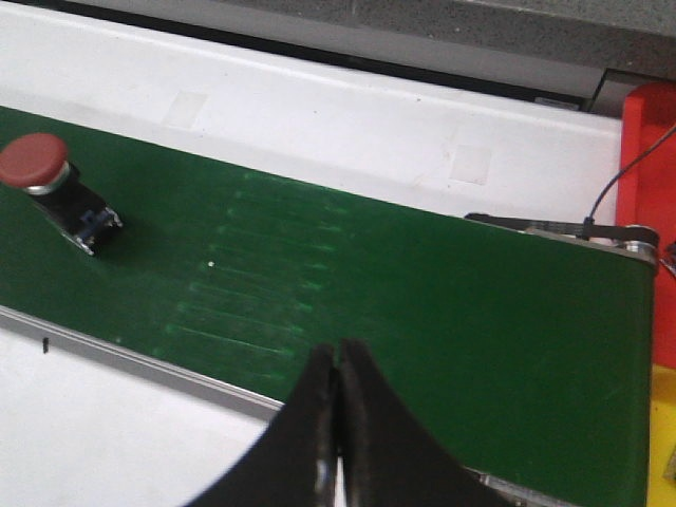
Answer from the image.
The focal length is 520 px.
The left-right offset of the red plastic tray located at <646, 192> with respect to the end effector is 9.6 in to the right.
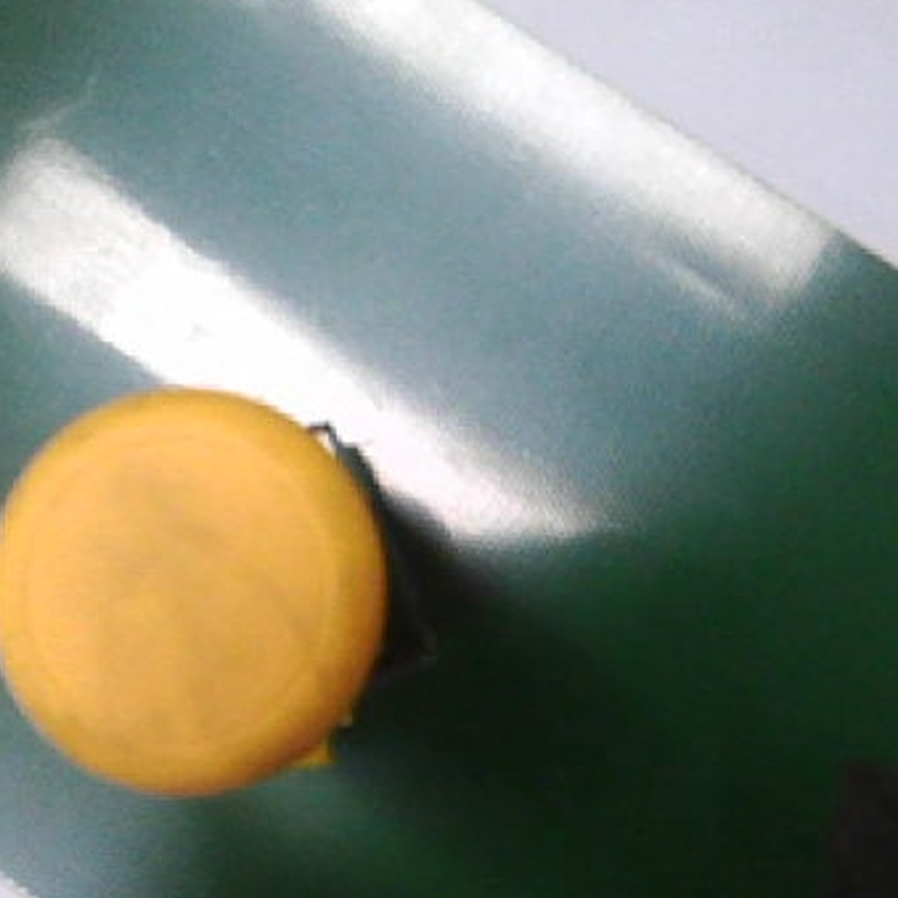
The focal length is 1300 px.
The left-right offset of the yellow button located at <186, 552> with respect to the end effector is 0.8 in to the left.
